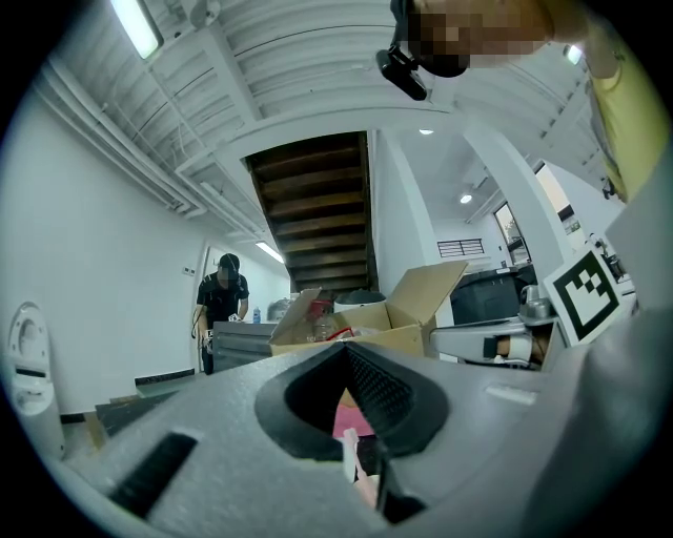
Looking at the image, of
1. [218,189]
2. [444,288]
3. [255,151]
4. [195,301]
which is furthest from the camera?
[195,301]

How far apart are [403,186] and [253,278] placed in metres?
3.532

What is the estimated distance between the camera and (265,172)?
1.526 metres

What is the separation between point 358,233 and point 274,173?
1262mm

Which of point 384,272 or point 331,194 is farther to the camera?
point 384,272

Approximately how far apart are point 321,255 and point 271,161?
4.511 feet

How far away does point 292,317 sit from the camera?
26.47 inches

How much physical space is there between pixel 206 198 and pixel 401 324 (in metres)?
2.465

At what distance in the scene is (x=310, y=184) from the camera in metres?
1.599

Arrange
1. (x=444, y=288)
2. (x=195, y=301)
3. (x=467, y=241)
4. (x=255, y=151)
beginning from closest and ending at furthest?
(x=444, y=288) → (x=255, y=151) → (x=195, y=301) → (x=467, y=241)

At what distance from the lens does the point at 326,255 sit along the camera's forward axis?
229.1 centimetres

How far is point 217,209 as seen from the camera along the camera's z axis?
6.293 ft

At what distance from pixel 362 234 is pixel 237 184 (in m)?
1.709

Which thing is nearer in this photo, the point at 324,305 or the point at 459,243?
the point at 324,305

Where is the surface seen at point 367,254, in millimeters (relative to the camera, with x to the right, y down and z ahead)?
(374, -185, 2196)

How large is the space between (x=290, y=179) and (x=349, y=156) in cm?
69.7

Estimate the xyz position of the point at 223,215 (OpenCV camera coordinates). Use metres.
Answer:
(-1.822, -0.811, 2.076)

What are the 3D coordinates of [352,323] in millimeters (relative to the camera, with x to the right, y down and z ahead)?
(78, 360, 999)

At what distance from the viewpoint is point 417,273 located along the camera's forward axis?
0.817 m

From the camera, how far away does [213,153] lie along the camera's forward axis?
1.115m

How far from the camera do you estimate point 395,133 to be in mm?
1100

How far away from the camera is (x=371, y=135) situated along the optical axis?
1358mm

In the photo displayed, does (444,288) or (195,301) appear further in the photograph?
(195,301)
